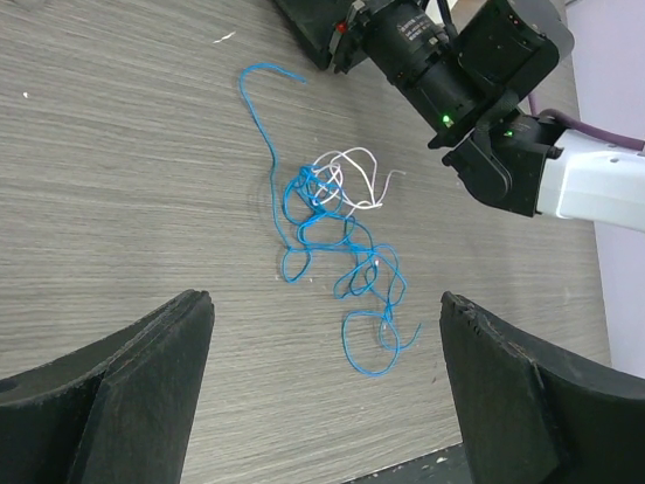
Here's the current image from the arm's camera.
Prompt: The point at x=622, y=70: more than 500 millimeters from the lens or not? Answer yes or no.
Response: yes

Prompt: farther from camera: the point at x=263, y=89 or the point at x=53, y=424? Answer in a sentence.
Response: Of the point at x=263, y=89 and the point at x=53, y=424, the one farther from the camera is the point at x=263, y=89.

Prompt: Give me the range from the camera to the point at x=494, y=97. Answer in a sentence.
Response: The estimated depth of the point at x=494, y=97 from the camera is 342 millimeters.

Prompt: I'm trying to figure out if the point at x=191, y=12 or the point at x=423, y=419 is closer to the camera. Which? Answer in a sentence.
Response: Of the two, the point at x=191, y=12 and the point at x=423, y=419, the one nearest the camera is the point at x=191, y=12.

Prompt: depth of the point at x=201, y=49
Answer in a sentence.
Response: The image puts the point at x=201, y=49 at a depth of 366 millimeters.

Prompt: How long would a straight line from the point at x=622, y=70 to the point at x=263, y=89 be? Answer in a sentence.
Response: distance from the point at x=622, y=70 to the point at x=263, y=89 is roughly 710 millimeters

